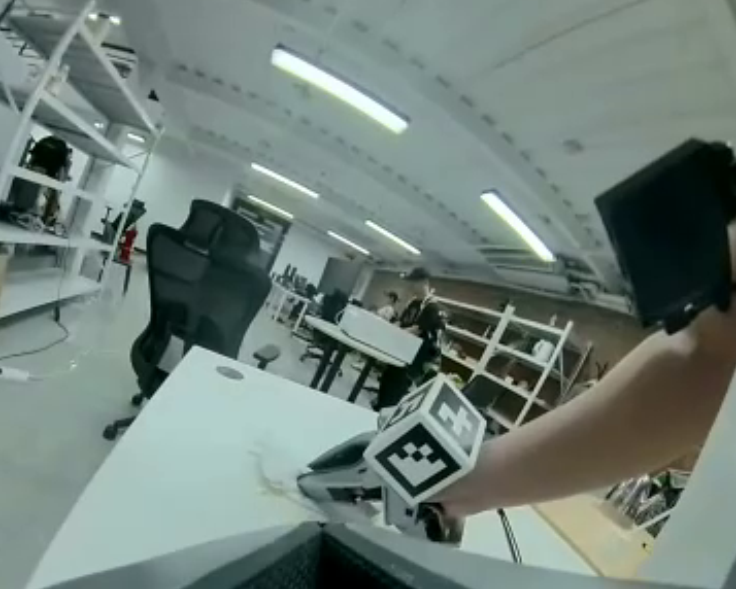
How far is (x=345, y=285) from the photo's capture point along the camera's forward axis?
16.499 feet

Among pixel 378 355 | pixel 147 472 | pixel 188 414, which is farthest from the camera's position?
pixel 378 355

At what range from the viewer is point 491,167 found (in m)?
3.233

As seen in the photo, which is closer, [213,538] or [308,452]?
[213,538]

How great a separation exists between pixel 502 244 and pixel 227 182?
456.2cm

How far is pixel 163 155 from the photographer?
466.4 cm

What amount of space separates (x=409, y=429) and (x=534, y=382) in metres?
4.295

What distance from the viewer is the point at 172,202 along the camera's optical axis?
4868 mm

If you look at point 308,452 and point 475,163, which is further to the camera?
point 475,163

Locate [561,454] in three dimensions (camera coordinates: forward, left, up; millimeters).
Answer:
(214, -161, -117)

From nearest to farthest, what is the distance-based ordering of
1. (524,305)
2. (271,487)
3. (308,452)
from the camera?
(271,487) → (308,452) → (524,305)

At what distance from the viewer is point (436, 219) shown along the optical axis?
477.5 centimetres

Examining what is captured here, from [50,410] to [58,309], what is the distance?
54.37 inches

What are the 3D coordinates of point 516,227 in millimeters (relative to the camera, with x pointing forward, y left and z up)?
(3324, -1564, 746)

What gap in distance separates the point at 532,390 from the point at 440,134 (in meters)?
3.120

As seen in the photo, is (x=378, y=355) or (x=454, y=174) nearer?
(x=378, y=355)

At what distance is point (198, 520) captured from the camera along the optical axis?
186 millimetres

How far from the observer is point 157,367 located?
0.990 m

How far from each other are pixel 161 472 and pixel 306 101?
159.99 inches

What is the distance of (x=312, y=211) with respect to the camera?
5419mm

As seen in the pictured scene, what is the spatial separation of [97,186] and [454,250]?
5.207 metres

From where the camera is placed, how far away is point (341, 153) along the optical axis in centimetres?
416.3

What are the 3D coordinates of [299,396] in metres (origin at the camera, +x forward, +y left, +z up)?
(0.607, 0.138, -0.208)
